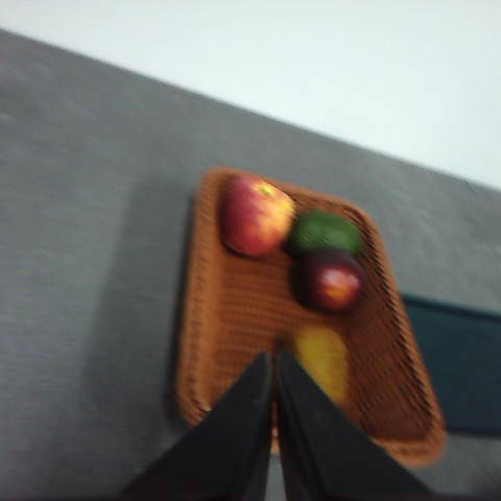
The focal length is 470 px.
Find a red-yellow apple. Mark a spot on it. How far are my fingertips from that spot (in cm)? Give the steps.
Where the fingertips would meet: pixel (278, 365), depth ~ 12.3 cm
Red-yellow apple: pixel (257, 214), depth ~ 43.6 cm
Forward = object depth - fingertip depth = 43.6 - 12.3 = 31.3 cm
Right of the fingertips ~ -1.7 cm
Down from the fingertips ~ -6.4 cm
Straight-line distance = sqrt(forward**2 + right**2 + down**2) = sqrt(31.3**2 + (-1.7)**2 + (-6.4)**2) = 32.0 cm
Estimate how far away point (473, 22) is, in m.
0.693
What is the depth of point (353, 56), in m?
0.710
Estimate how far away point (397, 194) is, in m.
0.734
